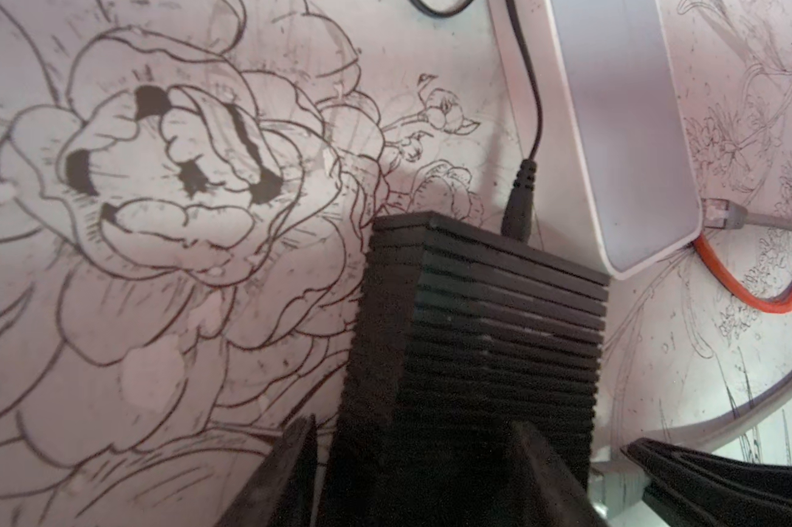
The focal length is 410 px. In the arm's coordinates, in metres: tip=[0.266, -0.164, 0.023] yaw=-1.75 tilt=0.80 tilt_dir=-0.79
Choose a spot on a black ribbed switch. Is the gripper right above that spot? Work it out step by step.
Black ribbed switch: at (481, 337)
Going straight down, the gripper lands at: (406, 449)
Offset right in the picture ≈ 0.012 m
Offset up in the picture ≈ 0.024 m
Picture right, in the arm's axes = (cos(yaw), sin(yaw)) = (cos(-1.75), sin(-1.75)) = (-0.178, -0.984)
Picture up, in the arm's axes = (-sin(yaw), cos(yaw)) = (0.984, -0.178)
Move = offset right × picture right + offset up × picture up = 0.012 × (-0.178, -0.984) + 0.024 × (0.984, -0.178) = (0.021, -0.016) m
Goal = tip + move = (0.266, -0.164) + (0.021, -0.016) = (0.287, -0.180) m
Length of the move = √(0.021² + (-0.016)²) = 0.026 m
Lined up (within 0.02 m)? 0.026 ≥ 0.02, so no
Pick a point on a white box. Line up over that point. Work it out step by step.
White box: at (607, 109)
Going straight down, the gripper lands at: (406, 449)
Offset right in the picture ≈ 0.071 m
Offset up in the picture ≈ 0.088 m
Picture right, in the arm's axes = (cos(yaw), sin(yaw)) = (cos(-1.75), sin(-1.75)) = (-0.178, -0.984)
Picture up, in the arm's axes = (-sin(yaw), cos(yaw)) = (0.984, -0.178)
Move = offset right × picture right + offset up × picture up = 0.071 × (-0.178, -0.984) + 0.088 × (0.984, -0.178) = (0.074, -0.086) m
Goal = tip + move = (0.266, -0.164) + (0.074, -0.086) = (0.340, -0.250) m
Length of the move = √(0.074² + (-0.086)²) = 0.113 m
Lined up before moving (within 0.02 m)? 0.113 ≥ 0.02, so no
